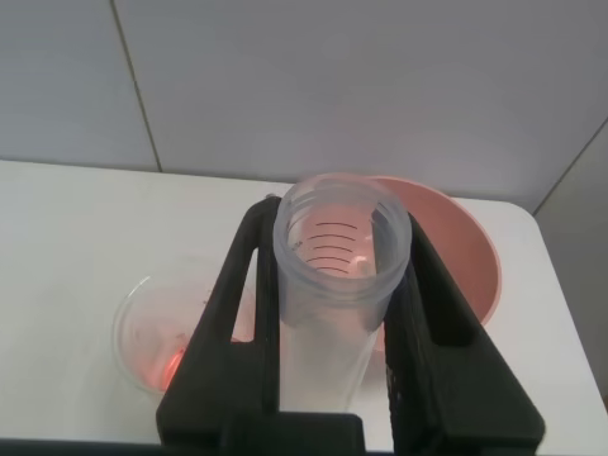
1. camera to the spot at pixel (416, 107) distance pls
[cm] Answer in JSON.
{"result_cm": 35.2}
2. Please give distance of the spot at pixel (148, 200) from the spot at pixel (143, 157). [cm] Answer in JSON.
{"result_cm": 4.8}
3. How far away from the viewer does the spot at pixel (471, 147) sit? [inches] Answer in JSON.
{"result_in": 15.1}
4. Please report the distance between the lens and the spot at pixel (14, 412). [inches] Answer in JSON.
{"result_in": 10.8}
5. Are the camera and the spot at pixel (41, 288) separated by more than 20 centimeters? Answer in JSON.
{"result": true}
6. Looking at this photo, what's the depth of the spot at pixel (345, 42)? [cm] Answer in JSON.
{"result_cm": 31.2}
